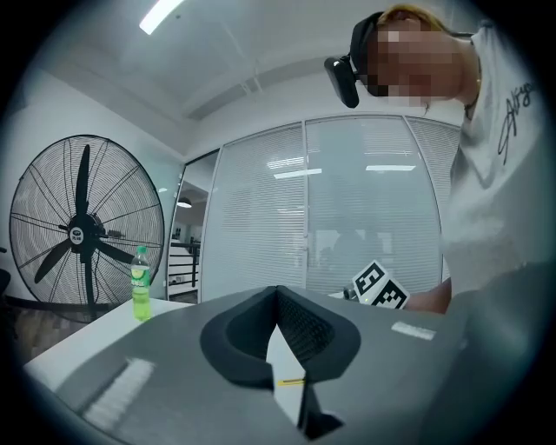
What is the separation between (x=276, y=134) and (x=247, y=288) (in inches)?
63.34

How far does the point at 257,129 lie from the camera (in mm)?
1380

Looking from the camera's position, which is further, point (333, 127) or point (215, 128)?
point (215, 128)

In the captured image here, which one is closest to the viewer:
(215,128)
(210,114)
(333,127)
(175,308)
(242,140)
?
(175,308)

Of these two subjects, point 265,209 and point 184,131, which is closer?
point 265,209

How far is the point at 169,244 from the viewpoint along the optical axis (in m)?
1.713

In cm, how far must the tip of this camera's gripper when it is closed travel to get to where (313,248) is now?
88.4

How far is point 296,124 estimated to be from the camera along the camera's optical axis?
1234mm

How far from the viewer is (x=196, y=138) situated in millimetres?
1957

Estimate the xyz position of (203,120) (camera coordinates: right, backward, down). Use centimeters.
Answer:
(-153.6, -207.7, -209.1)

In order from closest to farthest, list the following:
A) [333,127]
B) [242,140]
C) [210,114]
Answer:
[333,127] < [242,140] < [210,114]

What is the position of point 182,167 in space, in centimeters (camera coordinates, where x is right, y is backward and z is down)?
(-166.4, -189.0, -95.1)

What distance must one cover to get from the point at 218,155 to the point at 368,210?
5.964ft

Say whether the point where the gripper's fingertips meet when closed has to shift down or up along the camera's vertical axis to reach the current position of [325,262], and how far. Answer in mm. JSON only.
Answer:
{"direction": "down", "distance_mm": 239}

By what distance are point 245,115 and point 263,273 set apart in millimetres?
2107

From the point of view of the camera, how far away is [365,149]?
3.074 ft

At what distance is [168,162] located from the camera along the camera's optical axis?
1.629 m

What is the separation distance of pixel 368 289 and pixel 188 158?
270.2cm

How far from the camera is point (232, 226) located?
1.250 m

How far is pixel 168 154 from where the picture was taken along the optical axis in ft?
5.237

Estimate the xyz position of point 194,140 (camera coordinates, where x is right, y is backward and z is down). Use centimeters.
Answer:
(-158.4, -198.0, -153.5)

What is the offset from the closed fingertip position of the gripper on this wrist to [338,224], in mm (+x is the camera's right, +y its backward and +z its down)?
(434, -807, -32)

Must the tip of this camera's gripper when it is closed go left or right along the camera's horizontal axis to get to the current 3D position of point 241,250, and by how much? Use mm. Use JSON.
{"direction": "left", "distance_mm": 341}

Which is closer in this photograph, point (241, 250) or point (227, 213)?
point (241, 250)

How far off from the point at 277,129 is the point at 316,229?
3.974 feet

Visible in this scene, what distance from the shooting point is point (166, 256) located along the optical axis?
1.638m

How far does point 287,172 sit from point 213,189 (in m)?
0.933
